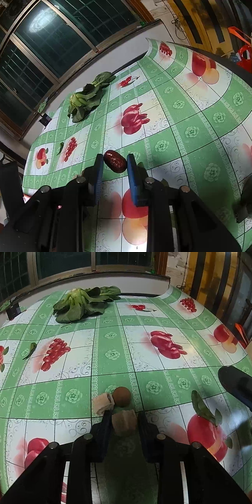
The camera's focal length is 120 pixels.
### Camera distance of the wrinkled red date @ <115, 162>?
11.2cm.

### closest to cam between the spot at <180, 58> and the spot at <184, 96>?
The spot at <184, 96>.

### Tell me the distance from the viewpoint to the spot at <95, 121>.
33.4cm.

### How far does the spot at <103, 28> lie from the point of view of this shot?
98.7cm.

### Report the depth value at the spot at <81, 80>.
115.4cm.

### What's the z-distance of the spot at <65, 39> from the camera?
96.4cm.

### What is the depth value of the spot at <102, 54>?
102.0cm.

